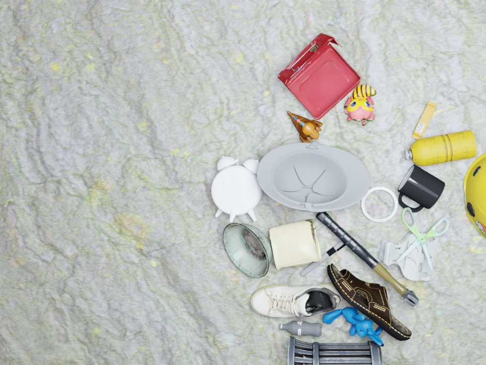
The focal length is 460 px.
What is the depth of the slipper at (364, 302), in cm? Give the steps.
Opposite edges: (326, 267), (411, 333)
Actual span across the line of sight ≈ 26.8 cm
Apparent span = √((411 − 326)² + (333 − 267)²) = 108 px
Depth = focal length × actual span / apparent span = 460 × 26.8 / 108 = 114.1 cm
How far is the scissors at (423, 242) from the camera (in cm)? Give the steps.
Opposite edges: (446, 218), (431, 272)
Actual span across the line of sight ≈ 13.7 cm
Apparent span = √((446 − 431)² + (272 − 218)²) = 56 px
Depth = focal length × actual span / apparent span = 460 × 13.7 / 56 = 112.5 cm
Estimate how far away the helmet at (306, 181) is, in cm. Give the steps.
Opposite edges: (257, 169), (369, 185)
Actual span across the line of sight ≈ 28.1 cm
Apparent span = √((369 − 257)² + (185 − 169)²) = 113 px
Depth = focal length × actual span / apparent span = 460 × 28.1 / 113 = 114.4 cm
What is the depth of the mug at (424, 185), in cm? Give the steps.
Opposite edges: (426, 171), (403, 208)
Actual span across the line of sight ≈ 10.7 cm
Apparent span = √((426 − 403)² + (208 − 171)²) = 44 px
Depth = focal length × actual span / apparent span = 460 × 10.7 / 44 = 111.9 cm
